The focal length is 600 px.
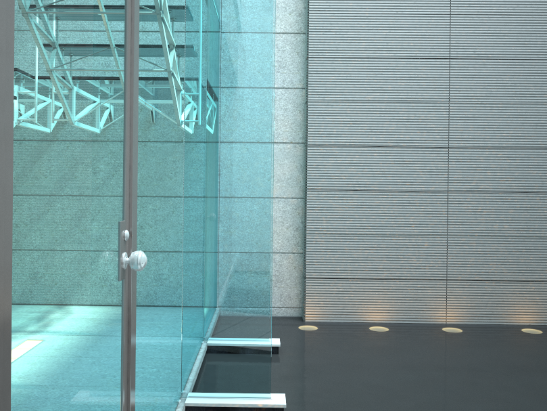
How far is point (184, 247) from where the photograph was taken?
99.1 inches

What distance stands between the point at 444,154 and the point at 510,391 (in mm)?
1831

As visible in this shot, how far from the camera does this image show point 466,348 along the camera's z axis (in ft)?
11.9

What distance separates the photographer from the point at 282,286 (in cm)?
443

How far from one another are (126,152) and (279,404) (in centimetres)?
144

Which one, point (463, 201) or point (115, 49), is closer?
point (115, 49)

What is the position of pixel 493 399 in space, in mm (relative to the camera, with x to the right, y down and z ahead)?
(997, 877, 2775)

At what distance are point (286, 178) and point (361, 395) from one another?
6.43 feet

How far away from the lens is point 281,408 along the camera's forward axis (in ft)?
8.17

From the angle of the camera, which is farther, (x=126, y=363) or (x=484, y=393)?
(x=484, y=393)

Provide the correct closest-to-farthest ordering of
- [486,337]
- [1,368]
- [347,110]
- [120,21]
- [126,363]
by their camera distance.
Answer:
[1,368]
[120,21]
[126,363]
[486,337]
[347,110]

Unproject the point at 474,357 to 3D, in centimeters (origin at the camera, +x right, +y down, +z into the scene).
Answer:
(114, 86, 345)

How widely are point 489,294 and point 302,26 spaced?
7.66 feet

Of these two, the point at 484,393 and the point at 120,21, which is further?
the point at 484,393

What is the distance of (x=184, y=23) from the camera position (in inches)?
96.9

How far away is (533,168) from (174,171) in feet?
9.74

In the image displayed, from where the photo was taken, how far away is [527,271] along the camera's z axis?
4268mm

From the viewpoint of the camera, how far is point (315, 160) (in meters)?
4.22

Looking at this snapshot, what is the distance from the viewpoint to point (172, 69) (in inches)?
85.0

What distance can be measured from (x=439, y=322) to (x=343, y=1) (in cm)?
235

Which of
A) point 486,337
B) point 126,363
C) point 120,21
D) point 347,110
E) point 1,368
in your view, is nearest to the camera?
point 1,368

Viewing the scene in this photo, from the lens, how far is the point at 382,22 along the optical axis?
421cm

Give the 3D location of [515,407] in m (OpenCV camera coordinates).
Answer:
(1.06, 0.88, 2.68)
